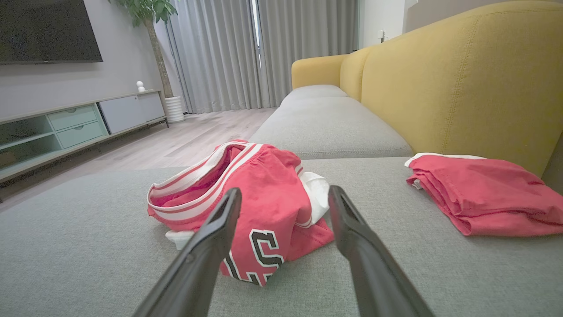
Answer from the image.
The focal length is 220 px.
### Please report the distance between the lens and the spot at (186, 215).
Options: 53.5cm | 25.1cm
25.1cm

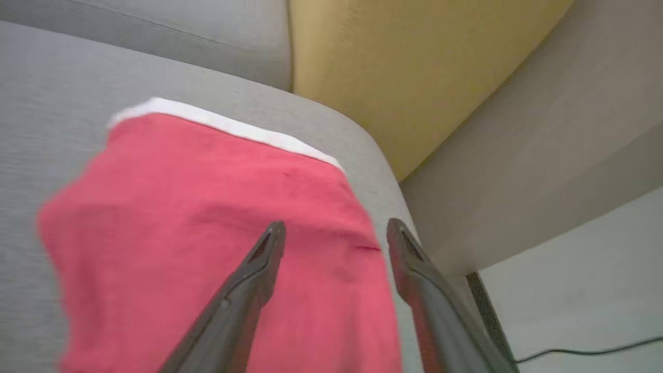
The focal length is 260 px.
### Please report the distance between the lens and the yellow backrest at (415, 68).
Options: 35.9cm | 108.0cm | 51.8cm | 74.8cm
35.9cm

